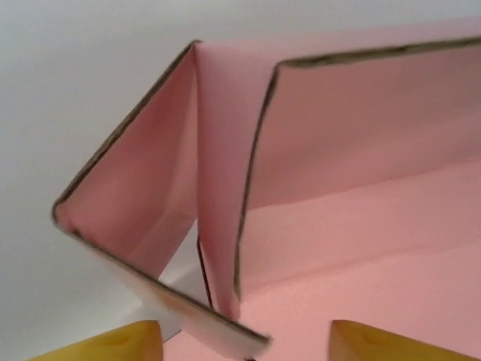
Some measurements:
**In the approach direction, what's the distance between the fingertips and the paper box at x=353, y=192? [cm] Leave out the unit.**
13.8

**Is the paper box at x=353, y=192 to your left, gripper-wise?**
nope

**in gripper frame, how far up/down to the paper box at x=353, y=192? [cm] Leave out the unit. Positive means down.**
2.5

